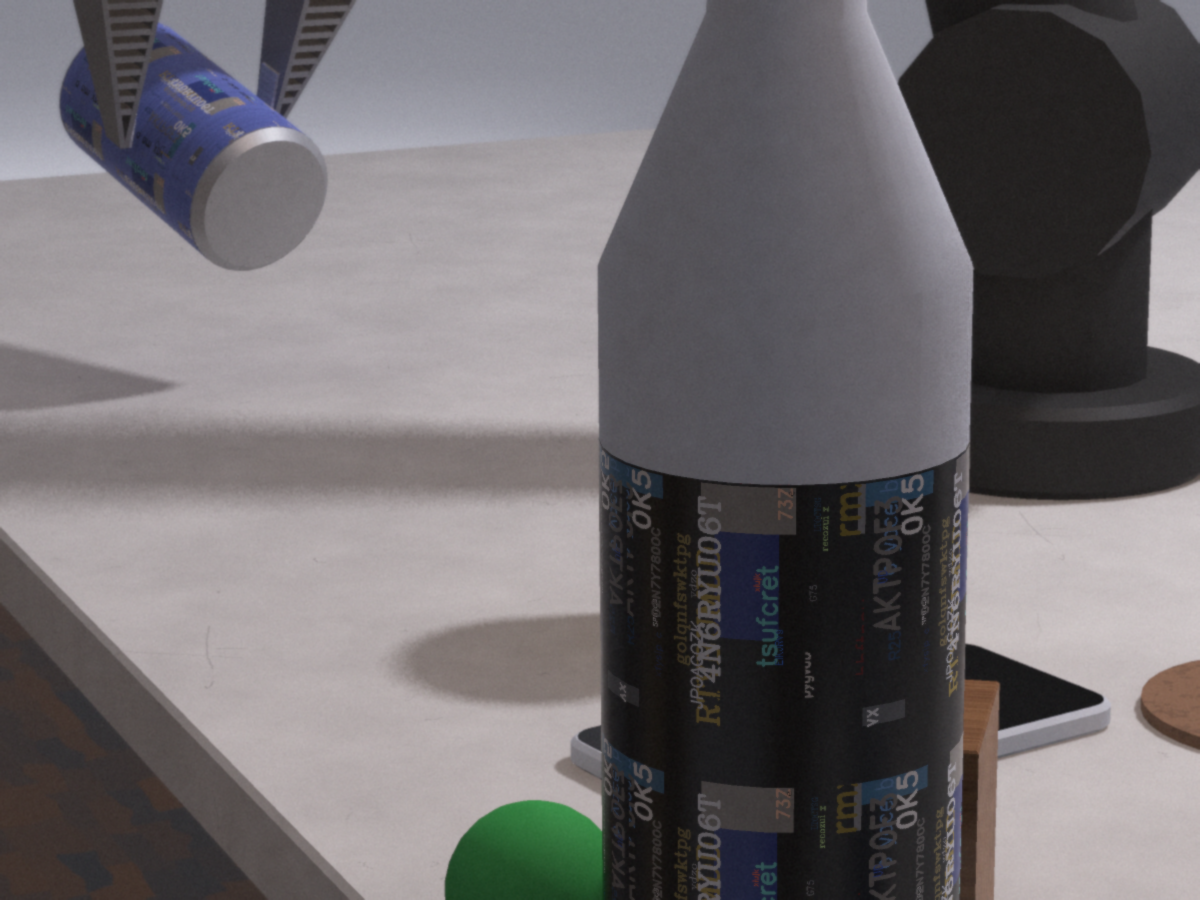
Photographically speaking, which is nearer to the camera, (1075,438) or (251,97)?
(1075,438)

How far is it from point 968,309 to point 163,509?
57.4 centimetres

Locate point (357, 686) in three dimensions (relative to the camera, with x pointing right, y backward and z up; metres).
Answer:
(-0.074, -0.942, -0.072)

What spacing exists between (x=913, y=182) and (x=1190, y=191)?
1.201m

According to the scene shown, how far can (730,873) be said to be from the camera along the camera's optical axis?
62.0cm

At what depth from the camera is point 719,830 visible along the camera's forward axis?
0.618 m

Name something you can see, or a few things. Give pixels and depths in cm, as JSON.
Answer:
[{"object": "can", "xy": [205, 156], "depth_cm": 125.9}]

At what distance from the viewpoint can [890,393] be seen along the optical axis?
597mm

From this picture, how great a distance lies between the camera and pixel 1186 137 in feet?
3.770

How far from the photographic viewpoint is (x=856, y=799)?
0.616m

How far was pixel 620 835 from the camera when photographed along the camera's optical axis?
638 millimetres

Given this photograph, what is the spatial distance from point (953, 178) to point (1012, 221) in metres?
0.027

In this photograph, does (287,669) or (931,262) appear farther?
(287,669)

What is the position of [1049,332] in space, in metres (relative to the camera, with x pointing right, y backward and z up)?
(0.167, -1.145, 0.044)

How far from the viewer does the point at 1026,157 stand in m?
1.115

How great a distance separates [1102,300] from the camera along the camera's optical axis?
114.5 cm

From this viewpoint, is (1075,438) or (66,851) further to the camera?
(66,851)

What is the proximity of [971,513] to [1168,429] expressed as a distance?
83 mm
